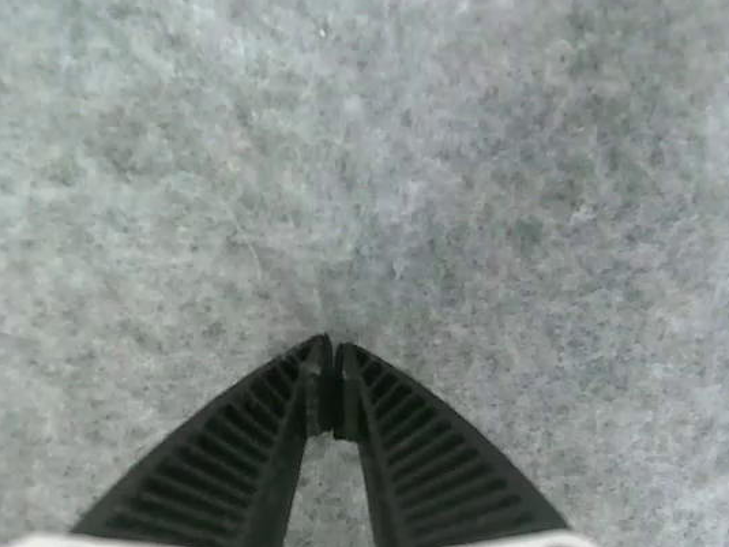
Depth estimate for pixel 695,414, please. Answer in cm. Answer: approx. 13.4 cm
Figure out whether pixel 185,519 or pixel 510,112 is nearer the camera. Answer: pixel 185,519
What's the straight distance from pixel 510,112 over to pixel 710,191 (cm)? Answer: approx. 4.5 cm
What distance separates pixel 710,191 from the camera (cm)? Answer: approx. 12.5 cm
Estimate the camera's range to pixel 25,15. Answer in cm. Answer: approx. 10.5 cm
